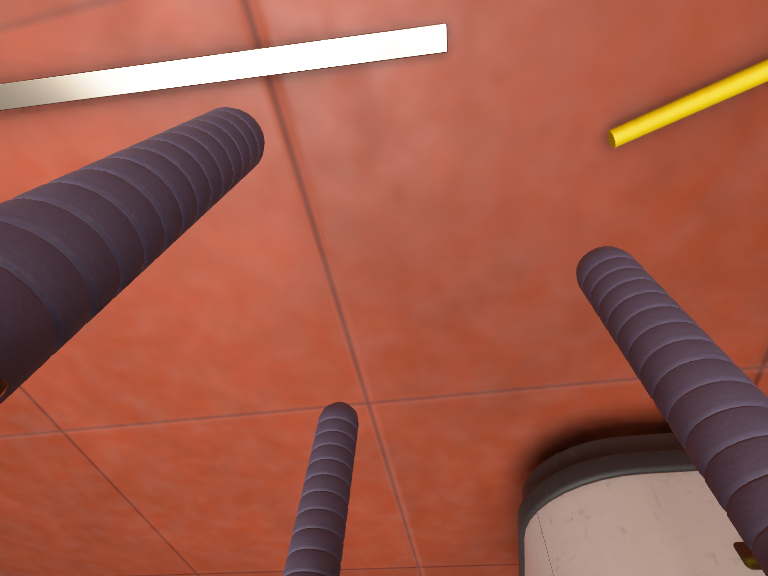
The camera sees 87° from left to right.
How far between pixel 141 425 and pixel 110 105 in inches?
17.97

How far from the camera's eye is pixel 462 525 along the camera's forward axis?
27.98 inches

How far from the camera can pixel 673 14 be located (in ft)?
0.991

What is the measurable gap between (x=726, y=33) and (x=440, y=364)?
1.305 ft

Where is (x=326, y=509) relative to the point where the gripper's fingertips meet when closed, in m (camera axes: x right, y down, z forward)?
(-0.022, 0.072, -0.009)

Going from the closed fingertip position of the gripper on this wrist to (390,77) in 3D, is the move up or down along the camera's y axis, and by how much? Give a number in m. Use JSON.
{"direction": "up", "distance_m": 0.173}

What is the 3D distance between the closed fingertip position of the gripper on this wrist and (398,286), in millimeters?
305

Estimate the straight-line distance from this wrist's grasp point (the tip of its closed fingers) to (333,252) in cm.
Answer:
29.4

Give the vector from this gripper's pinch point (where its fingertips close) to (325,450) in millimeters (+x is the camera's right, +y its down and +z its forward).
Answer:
(-25, 60, 8)

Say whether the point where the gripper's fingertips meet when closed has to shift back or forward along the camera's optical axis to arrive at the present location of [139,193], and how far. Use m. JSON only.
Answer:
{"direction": "back", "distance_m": 0.080}

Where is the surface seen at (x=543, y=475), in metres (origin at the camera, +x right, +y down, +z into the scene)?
(0.211, 0.248, 0.536)

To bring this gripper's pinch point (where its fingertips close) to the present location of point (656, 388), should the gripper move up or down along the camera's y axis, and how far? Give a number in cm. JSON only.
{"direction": "down", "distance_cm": 2.2}

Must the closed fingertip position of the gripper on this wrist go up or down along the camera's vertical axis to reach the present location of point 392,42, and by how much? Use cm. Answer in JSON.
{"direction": "up", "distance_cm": 19.1}

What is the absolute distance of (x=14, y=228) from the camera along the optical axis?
0.044 meters

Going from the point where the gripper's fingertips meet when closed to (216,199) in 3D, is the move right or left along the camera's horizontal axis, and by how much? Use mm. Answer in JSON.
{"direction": "left", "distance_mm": 38}

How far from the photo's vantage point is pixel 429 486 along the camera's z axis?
651 mm

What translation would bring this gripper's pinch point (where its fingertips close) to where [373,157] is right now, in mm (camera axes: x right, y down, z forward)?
(-13, -119, 230)

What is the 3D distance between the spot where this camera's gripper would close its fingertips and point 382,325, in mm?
339

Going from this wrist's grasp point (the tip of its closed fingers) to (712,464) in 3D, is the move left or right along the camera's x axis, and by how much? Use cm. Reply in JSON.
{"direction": "right", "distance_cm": 5.3}

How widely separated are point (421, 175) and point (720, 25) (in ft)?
0.812
